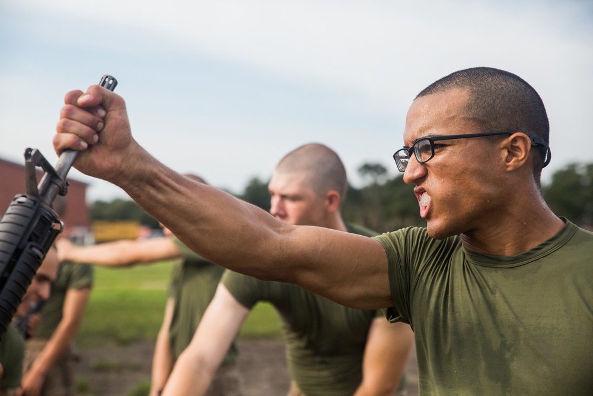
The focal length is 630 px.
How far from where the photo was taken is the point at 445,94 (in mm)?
2582

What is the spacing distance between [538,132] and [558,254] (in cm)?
53

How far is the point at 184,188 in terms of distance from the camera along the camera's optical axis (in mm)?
2326

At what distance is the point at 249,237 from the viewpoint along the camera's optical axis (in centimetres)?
244

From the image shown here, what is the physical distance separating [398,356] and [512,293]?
188cm

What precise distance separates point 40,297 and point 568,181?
7105 centimetres

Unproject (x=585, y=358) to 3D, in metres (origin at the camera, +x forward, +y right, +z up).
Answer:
(2.21, 1.02, -0.56)

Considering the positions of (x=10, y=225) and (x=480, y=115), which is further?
(x=480, y=115)

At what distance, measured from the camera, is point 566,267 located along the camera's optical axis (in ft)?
7.80

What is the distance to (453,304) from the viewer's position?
2.51 m

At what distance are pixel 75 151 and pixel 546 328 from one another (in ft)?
5.82

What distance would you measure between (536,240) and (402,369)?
6.84 feet

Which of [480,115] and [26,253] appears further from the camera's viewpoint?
[480,115]

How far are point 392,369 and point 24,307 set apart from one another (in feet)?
11.3

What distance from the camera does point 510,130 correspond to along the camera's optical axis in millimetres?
2531

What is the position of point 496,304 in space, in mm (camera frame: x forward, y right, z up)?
(2426, 771, -412)

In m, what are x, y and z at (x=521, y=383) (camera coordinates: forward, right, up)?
(2.28, 0.82, -0.67)

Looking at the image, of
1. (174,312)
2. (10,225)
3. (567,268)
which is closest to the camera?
(10,225)

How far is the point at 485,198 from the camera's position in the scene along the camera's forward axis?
98.3 inches

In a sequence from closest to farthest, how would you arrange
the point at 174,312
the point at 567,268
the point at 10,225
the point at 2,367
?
1. the point at 10,225
2. the point at 567,268
3. the point at 2,367
4. the point at 174,312

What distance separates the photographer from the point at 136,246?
6.18 meters

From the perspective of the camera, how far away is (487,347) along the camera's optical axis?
2.38 m

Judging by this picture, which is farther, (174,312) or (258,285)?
(174,312)
